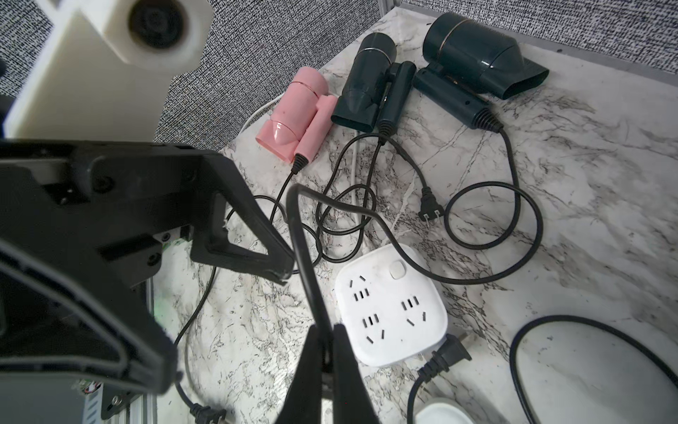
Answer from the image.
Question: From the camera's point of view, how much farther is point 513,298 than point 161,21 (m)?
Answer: 0.150

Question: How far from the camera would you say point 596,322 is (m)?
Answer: 0.196

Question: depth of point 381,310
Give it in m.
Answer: 0.237

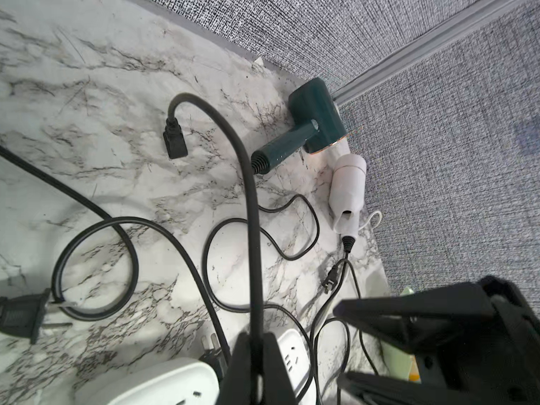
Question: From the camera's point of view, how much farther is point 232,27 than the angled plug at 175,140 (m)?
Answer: 0.145

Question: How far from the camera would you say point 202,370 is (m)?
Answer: 0.179

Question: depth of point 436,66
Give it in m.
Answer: 0.618

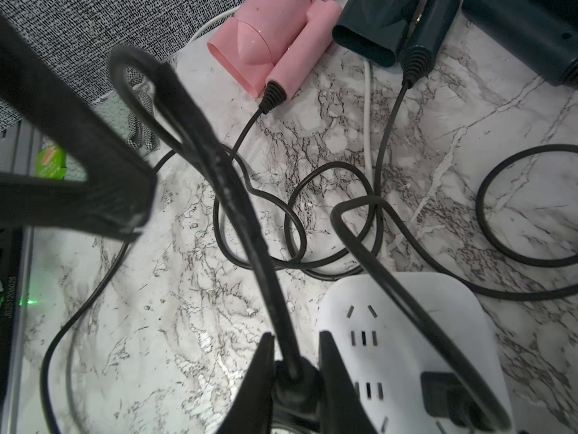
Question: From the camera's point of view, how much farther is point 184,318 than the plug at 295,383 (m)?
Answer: 0.145

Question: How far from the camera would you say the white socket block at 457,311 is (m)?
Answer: 0.141

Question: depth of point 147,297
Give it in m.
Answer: 0.238

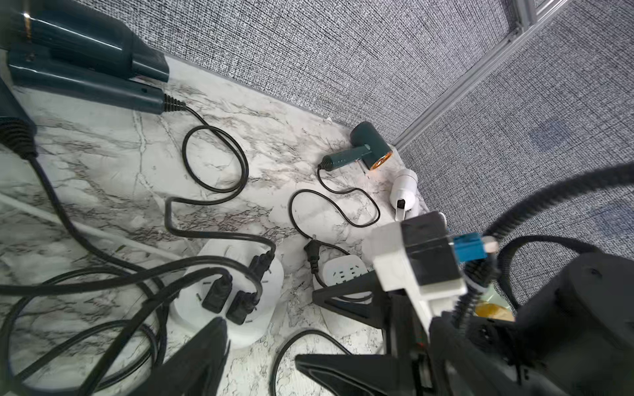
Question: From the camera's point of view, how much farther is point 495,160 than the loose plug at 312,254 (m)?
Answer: 0.344

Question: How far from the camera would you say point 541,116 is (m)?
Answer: 0.594

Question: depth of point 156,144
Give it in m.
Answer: 0.277

